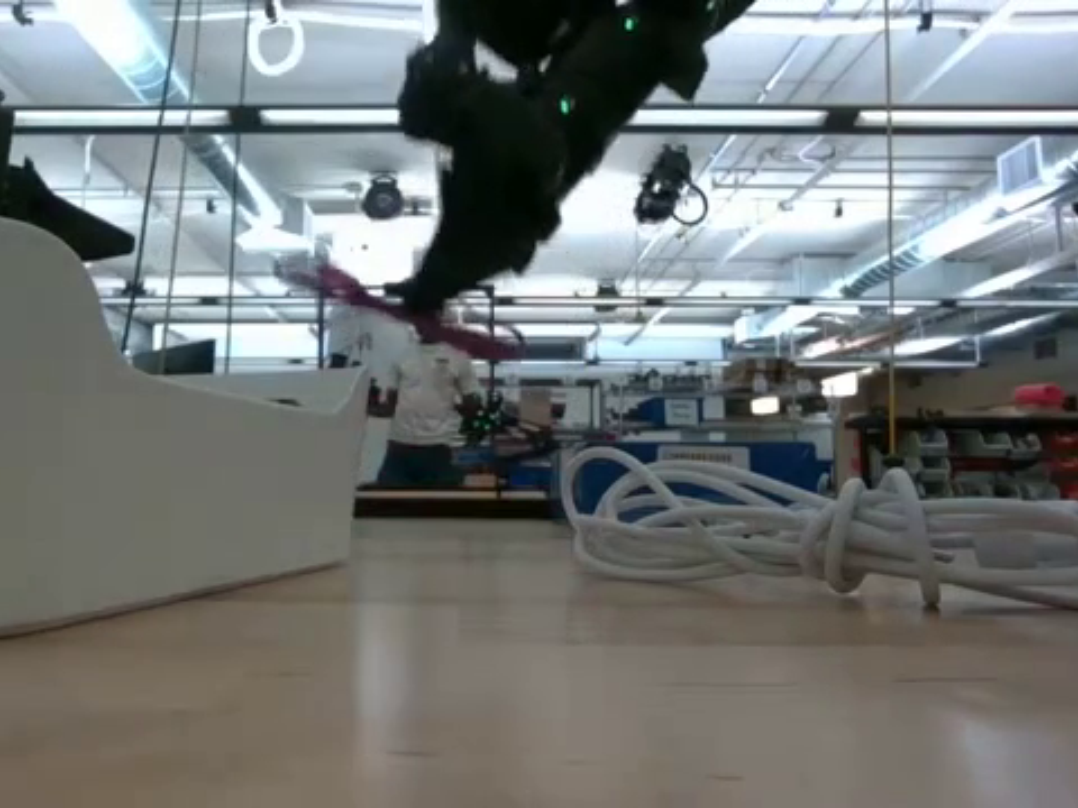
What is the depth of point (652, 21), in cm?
39.2
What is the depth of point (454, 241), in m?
0.400
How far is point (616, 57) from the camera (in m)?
0.390
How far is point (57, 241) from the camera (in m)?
0.460
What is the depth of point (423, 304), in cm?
40.5
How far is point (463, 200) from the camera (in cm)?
39.0
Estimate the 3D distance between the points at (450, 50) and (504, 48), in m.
0.062
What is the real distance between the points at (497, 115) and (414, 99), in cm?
9.1
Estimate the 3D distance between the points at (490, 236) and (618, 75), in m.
0.110
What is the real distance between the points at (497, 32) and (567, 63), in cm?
5.2
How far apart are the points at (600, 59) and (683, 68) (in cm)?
5.2
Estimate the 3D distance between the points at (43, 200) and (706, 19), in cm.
41.4
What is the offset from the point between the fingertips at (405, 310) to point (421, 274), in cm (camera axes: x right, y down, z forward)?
0.9, -1.9, -0.9
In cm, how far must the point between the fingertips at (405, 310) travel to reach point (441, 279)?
2.8
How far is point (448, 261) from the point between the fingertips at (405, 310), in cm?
3.7
